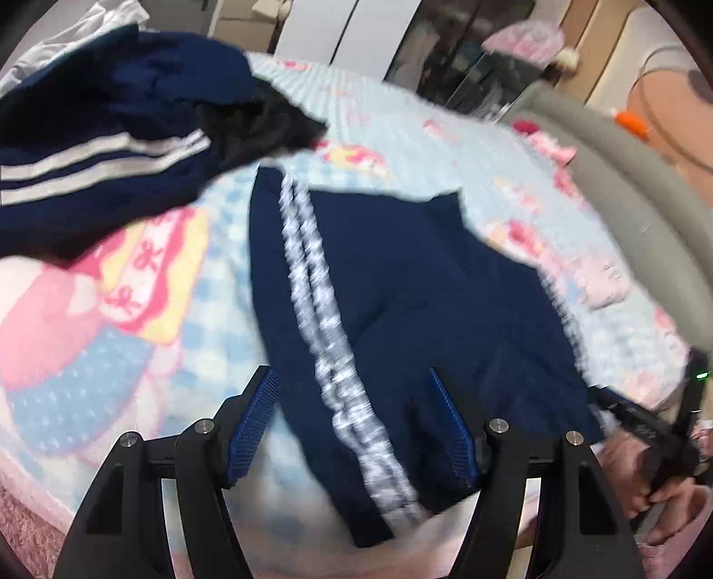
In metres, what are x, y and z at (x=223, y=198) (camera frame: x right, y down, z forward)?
(-0.111, -0.078, 0.208)

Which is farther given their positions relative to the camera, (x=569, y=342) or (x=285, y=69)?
(x=285, y=69)

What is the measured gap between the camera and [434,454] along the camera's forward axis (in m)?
0.137

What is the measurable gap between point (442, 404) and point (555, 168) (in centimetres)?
106.3

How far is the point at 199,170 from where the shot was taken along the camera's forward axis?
0.192 meters

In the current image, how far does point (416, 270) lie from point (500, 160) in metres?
0.791

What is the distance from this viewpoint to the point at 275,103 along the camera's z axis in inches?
12.64

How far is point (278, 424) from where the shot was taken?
0.124 metres

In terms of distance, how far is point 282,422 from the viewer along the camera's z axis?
125mm

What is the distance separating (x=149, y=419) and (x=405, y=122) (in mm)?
858

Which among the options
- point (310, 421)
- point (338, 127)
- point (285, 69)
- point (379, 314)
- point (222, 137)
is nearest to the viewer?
point (310, 421)

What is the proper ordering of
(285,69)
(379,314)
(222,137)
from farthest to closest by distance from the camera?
1. (285,69)
2. (222,137)
3. (379,314)

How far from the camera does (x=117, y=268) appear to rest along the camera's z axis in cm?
12.5

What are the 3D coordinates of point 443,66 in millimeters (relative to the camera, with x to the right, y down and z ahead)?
(660, -1659, 1516)

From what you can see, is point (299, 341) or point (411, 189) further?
point (411, 189)

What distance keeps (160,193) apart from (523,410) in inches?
12.92

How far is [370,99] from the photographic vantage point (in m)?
0.785

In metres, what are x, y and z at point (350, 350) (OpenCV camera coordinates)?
(-0.003, 0.036, 0.161)

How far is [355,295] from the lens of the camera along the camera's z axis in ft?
0.645

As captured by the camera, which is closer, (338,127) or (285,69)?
(338,127)

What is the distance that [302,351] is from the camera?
152 millimetres

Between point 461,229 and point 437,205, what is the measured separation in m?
0.038

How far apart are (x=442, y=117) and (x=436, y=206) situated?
96.6cm
